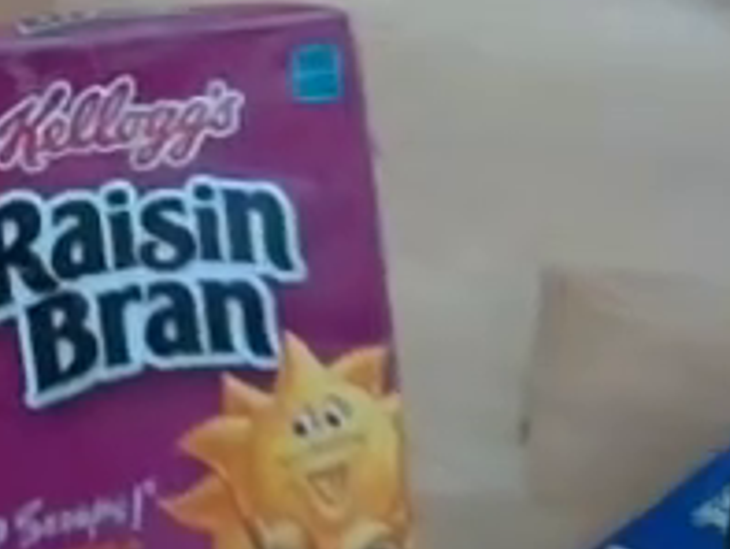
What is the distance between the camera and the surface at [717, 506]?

22.8cm

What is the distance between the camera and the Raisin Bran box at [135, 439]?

16.6cm

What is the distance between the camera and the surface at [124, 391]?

16.5cm

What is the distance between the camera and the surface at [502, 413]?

22.9cm

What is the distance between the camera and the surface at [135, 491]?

16.6cm

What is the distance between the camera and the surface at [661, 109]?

23.6cm

